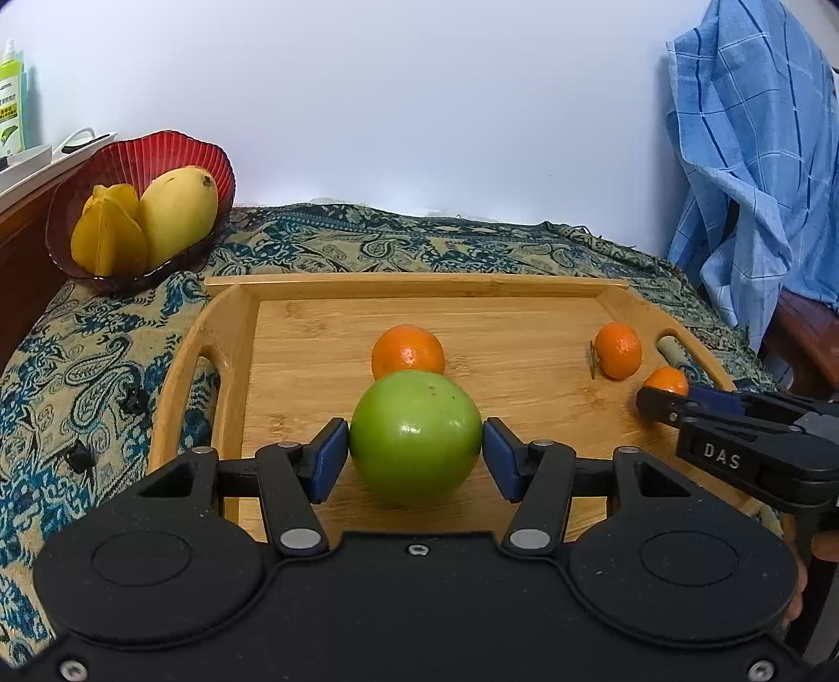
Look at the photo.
Prompt: If I push the patterned cloth seen at (94, 351) from its left side, will it move toward the centre or away from the centre of the photo?
Response: toward the centre

Prompt: To tow the blue cloth seen at (729, 150) further from the centre of the photo, which side of it should the rope be tied to, right or left?
Response: right

